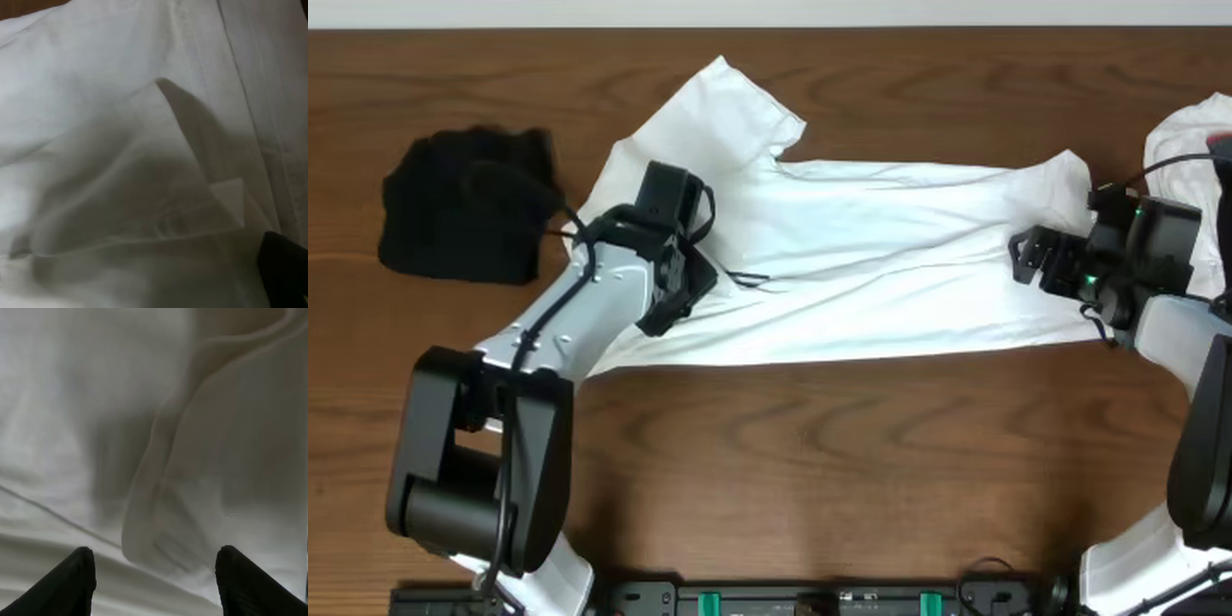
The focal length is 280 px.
depth reading for the hem at [287, 146]: 10.2cm
the hem at [287, 146] lateral displacement from the gripper axis: right by 6.1cm
Image-frame vertical shift to point the fingers at the hem at [287, 146]: up
